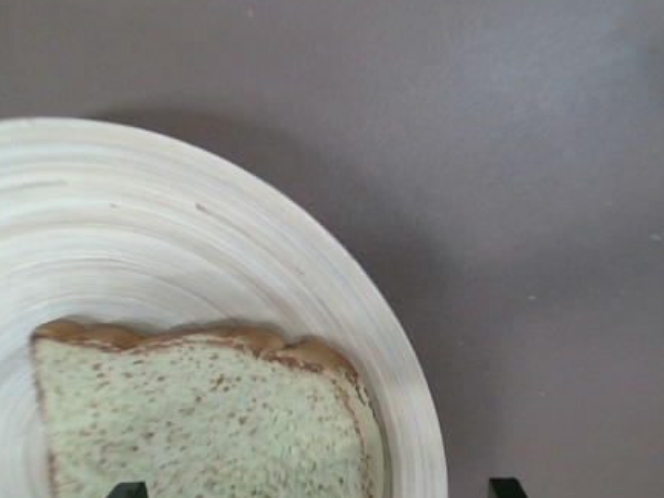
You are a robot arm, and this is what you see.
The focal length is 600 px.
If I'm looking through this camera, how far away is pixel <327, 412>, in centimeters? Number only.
23.1
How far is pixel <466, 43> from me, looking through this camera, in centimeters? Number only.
24.6
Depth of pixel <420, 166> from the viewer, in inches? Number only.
9.9
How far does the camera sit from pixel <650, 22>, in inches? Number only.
9.4
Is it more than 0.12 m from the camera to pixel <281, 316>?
yes
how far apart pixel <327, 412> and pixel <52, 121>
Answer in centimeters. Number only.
15.0
